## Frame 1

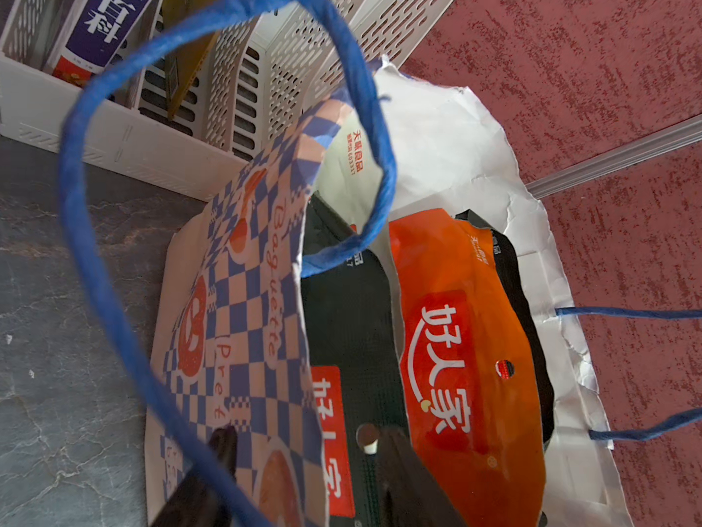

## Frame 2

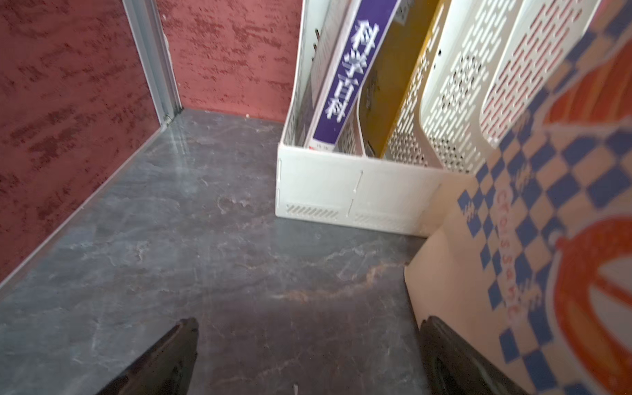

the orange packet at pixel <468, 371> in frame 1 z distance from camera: 196 mm
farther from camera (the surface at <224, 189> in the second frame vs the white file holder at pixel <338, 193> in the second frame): the surface at <224, 189> in the second frame
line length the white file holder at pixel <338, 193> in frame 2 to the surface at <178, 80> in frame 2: 383 mm
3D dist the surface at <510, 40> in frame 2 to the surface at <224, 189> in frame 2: 373 mm
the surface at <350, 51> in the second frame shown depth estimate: 196 mm
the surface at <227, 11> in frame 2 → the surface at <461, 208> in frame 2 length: 411 mm
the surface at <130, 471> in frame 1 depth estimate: 251 mm
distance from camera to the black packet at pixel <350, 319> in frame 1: 128 mm
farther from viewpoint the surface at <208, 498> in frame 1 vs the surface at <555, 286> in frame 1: the surface at <555, 286> in frame 1
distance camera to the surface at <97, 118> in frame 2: 305 mm
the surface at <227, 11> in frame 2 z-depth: 354 mm
